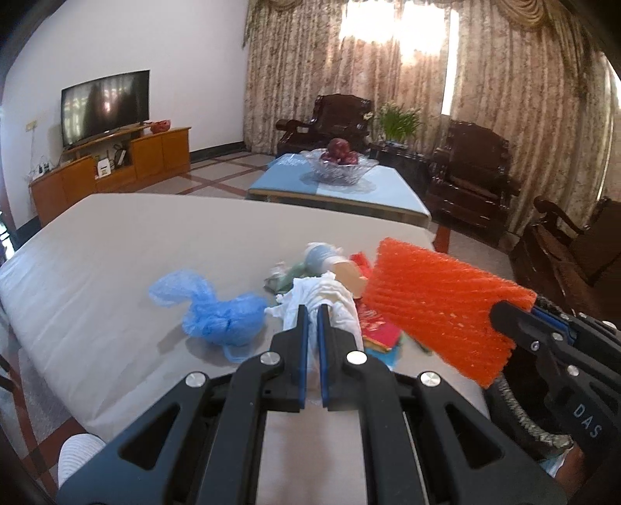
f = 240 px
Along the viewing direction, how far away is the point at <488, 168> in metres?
1.83

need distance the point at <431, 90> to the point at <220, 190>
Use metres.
2.53

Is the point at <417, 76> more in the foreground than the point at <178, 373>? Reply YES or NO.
NO

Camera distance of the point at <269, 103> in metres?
3.14

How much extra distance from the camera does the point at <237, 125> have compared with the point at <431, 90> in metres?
1.52

